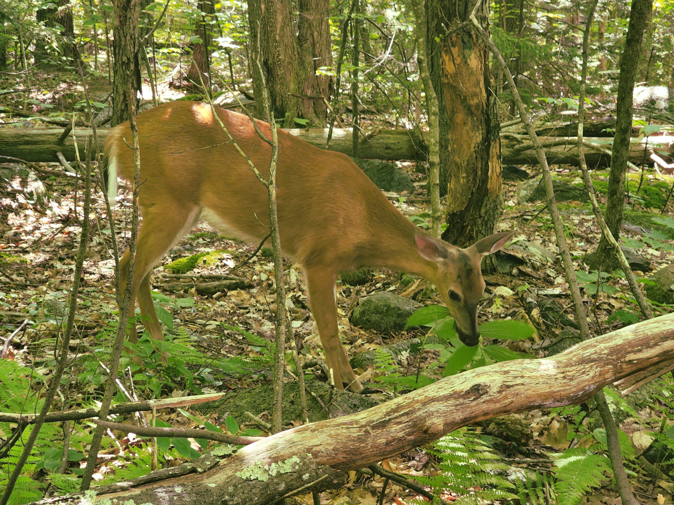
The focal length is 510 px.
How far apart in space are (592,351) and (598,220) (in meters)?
1.71

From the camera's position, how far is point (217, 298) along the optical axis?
5883mm

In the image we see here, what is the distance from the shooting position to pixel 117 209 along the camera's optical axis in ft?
25.8

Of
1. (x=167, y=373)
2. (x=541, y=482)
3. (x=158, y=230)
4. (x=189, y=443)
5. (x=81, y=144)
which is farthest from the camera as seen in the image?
(x=81, y=144)

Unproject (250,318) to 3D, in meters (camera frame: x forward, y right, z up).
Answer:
(5.40, -0.91, -0.70)

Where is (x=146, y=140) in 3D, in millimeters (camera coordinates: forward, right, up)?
(4711, -1764, 1042)

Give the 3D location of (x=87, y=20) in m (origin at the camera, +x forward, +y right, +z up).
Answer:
(10.38, -5.09, 4.73)

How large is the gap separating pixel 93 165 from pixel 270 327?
374 cm

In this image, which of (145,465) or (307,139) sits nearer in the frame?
(145,465)

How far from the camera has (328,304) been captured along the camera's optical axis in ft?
14.8

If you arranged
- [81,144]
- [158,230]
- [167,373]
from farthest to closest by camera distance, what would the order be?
[81,144] → [158,230] → [167,373]

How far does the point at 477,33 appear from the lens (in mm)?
5160

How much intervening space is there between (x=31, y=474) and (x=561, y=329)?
425 cm

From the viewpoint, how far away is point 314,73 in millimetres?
9922

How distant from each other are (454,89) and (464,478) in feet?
13.9

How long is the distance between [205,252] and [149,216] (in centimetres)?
254

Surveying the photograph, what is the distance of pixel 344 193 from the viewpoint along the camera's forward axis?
4.77m

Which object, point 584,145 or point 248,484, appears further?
point 584,145

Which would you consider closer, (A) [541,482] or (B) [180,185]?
(A) [541,482]

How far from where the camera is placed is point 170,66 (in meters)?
15.1

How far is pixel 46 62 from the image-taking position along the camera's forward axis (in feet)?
46.1

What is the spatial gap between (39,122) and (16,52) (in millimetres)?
5956

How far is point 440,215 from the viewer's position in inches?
208
